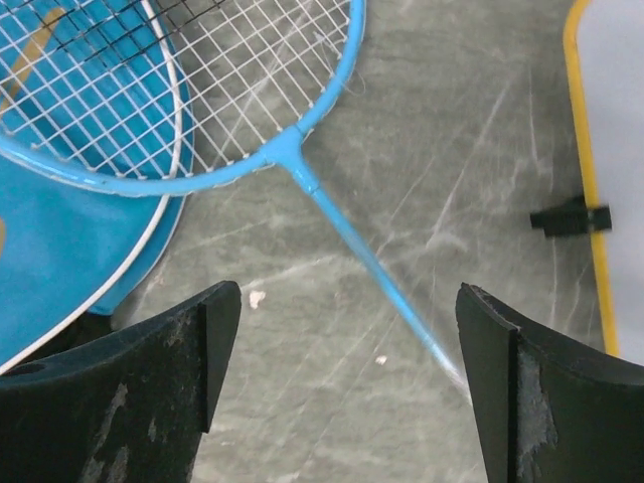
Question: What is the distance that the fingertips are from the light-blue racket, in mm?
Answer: 138 millimeters

